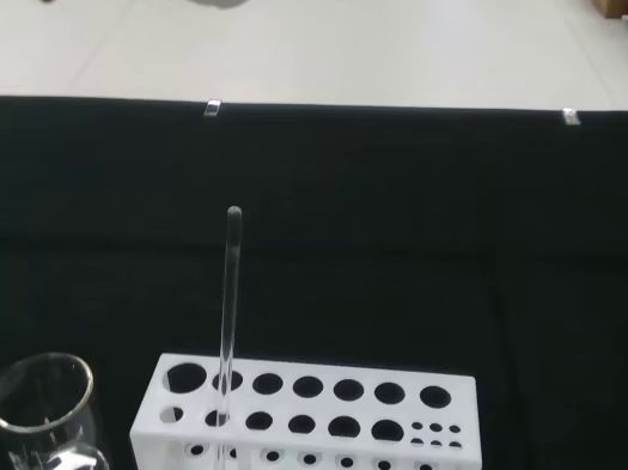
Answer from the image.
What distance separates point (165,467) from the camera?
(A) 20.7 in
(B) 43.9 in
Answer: A
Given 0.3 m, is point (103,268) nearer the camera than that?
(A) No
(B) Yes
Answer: A
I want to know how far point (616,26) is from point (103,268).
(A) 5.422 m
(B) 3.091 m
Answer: B
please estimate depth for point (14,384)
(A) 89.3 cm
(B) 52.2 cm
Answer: B
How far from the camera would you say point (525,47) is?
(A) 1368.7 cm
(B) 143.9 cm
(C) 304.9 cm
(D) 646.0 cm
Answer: C
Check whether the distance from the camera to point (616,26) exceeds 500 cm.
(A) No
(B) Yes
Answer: A
